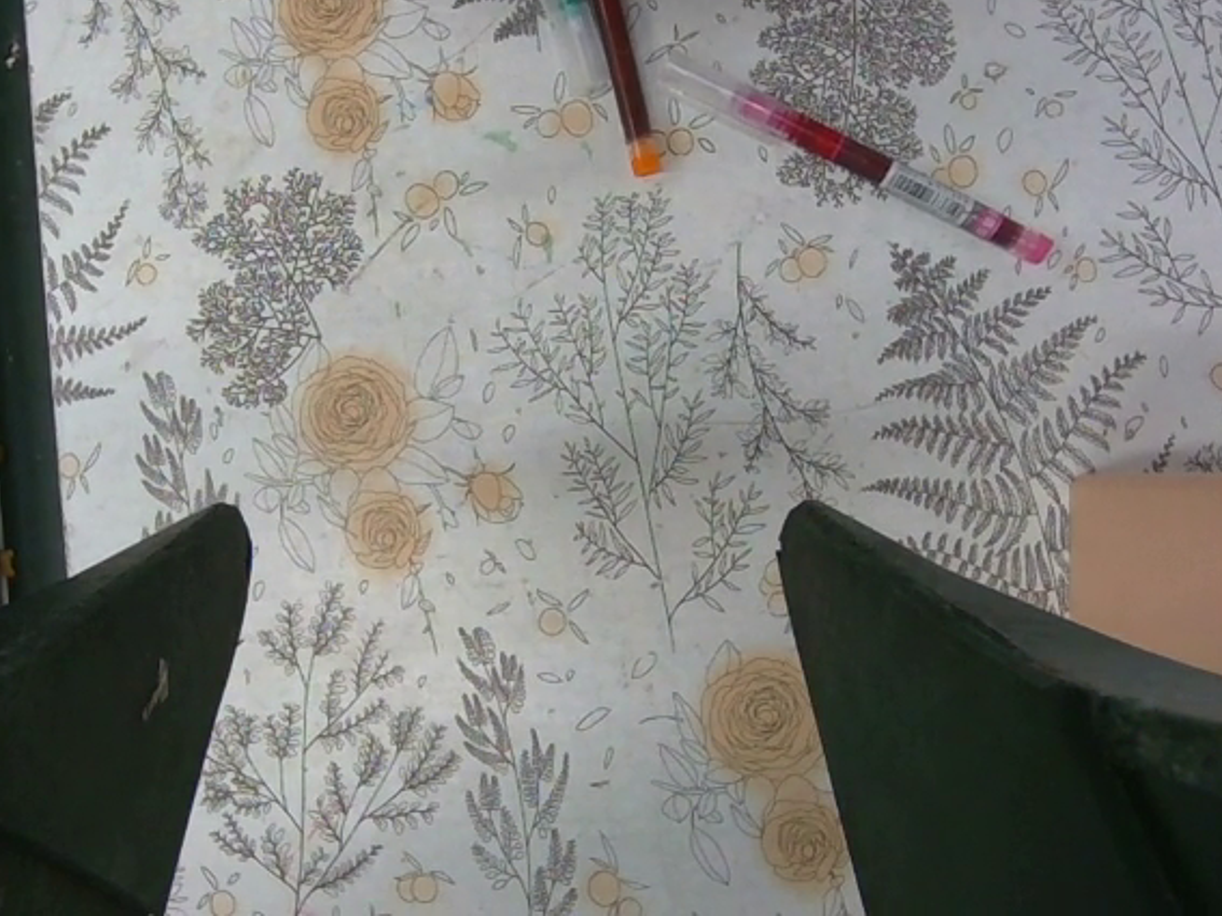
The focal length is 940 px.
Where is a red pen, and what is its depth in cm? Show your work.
Position in the image: (714, 91)
Edge pixels: (665, 67), (1047, 257)
Size in the image = sqrt((1047 - 665)^2 + (257 - 67)^2) = 427 px
True size: about 14.1 cm
Distance = focal length * true size / size in the image = 940 * 14.1 / 427 = 31.0 cm
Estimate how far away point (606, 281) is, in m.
0.321
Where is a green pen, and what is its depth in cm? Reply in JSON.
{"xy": [567, 5], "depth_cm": 31.9}
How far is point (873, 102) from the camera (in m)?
0.319
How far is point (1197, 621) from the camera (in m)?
0.240
